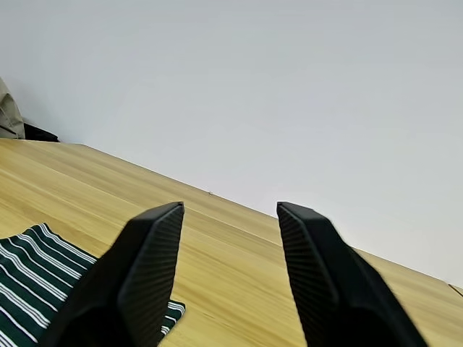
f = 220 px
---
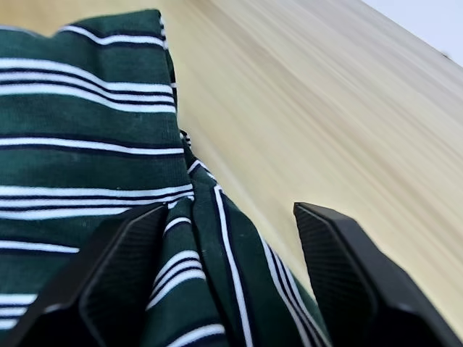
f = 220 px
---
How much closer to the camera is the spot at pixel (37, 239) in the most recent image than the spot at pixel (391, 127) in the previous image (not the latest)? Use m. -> 0.566 metres
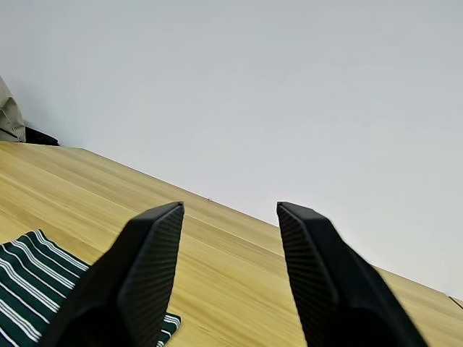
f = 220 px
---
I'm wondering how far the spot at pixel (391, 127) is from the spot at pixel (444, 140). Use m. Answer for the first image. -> 0.141 metres
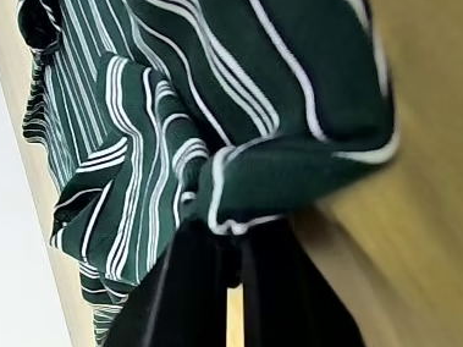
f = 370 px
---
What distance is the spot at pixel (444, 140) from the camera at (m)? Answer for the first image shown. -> 0.606 metres
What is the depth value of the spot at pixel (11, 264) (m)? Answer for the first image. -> 0.291 metres
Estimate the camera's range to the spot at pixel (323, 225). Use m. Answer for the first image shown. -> 0.070 metres
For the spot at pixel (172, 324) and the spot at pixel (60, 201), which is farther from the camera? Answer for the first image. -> the spot at pixel (60, 201)
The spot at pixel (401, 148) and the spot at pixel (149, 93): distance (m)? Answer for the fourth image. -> 0.097 metres
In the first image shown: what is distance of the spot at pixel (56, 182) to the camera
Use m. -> 0.570 metres
